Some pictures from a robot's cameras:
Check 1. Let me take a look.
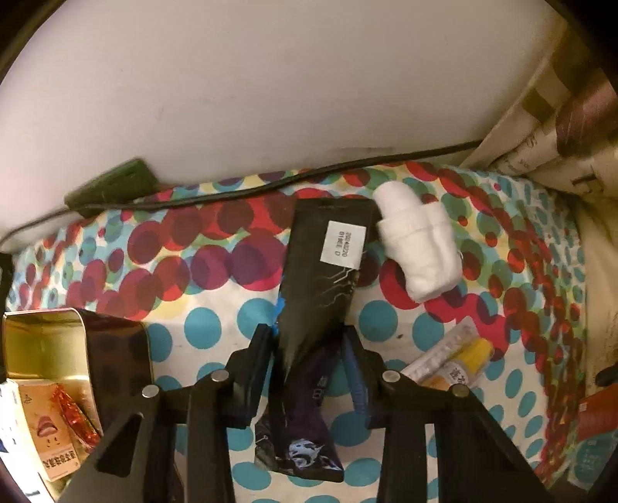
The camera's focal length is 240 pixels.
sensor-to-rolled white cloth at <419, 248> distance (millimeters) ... 108
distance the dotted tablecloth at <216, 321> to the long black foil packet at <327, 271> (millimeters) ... 68
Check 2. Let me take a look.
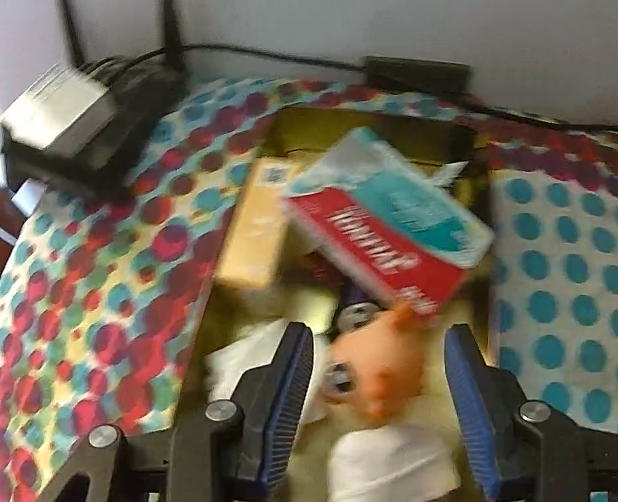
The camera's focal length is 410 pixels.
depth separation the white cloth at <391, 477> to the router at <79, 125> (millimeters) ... 124
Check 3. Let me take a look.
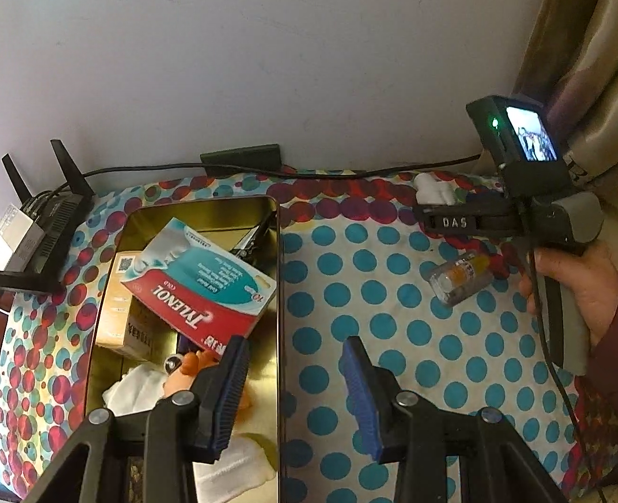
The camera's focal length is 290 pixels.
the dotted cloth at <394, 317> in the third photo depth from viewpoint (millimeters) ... 248
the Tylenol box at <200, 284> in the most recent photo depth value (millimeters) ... 195
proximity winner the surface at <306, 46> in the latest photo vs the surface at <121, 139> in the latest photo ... surface at <306, 46> in the latest photo
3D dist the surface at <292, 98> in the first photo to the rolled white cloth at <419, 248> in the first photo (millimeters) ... 110
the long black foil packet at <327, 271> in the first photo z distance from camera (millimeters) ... 114
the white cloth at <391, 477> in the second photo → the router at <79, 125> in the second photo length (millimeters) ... 334
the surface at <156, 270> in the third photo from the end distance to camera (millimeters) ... 133
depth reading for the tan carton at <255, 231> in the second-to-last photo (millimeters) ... 228
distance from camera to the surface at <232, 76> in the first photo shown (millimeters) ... 92
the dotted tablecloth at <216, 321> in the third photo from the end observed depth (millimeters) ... 126
